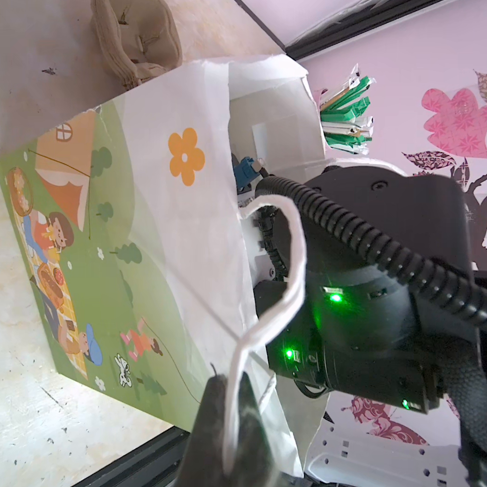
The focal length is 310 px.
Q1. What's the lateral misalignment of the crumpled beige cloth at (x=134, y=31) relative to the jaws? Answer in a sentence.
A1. Laterally, the crumpled beige cloth at (x=134, y=31) lies away from the gripper tips by 10.9 centimeters to the left.

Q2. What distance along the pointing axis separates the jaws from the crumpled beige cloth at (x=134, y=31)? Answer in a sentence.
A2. The fingertips would draw even with the crumpled beige cloth at (x=134, y=31) after a forward move of 39.7 centimeters.

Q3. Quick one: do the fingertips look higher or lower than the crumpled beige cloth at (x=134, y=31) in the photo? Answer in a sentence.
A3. The fingertips are lower in the photo.

